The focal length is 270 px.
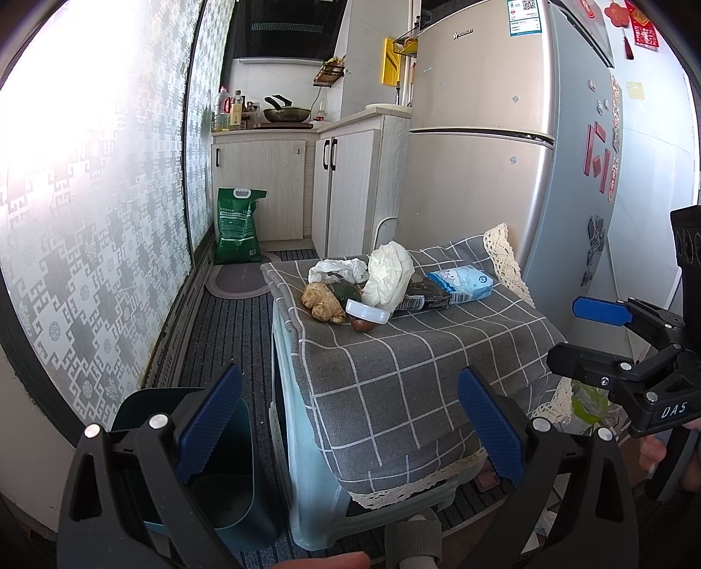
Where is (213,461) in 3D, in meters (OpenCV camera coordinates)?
(-0.263, 0.335, 0.400)

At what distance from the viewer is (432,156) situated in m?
0.487

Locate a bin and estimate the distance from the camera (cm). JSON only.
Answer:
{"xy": [219, 472], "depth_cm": 41.8}

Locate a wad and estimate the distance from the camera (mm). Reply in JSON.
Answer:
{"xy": [389, 274], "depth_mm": 235}

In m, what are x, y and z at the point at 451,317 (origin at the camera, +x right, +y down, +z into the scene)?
(0.108, 0.028, 0.267)

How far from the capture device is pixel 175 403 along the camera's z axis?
32.5 cm

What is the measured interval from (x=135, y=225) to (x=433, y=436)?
696mm

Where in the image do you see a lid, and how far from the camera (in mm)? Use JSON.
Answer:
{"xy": [368, 311], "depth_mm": 221}

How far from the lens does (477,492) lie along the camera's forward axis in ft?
1.471

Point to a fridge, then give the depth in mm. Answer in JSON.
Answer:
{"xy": [481, 152], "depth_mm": 353}

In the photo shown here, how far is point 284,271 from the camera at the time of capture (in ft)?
0.942

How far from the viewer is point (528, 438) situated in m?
0.062

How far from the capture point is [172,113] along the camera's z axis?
59.2cm

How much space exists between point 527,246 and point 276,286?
13.05 inches

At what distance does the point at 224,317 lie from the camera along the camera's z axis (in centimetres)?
93.7

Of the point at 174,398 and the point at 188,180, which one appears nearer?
the point at 174,398

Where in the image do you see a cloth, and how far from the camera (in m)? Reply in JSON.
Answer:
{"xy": [407, 363], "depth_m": 0.191}

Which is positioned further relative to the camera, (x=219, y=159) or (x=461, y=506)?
(x=219, y=159)

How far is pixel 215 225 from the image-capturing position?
132.4 centimetres

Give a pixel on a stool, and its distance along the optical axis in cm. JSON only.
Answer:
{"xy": [306, 502], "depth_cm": 24.1}

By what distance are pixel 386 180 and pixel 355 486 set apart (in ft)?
2.183

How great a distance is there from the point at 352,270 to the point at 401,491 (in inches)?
8.87

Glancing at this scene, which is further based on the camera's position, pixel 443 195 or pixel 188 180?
pixel 188 180
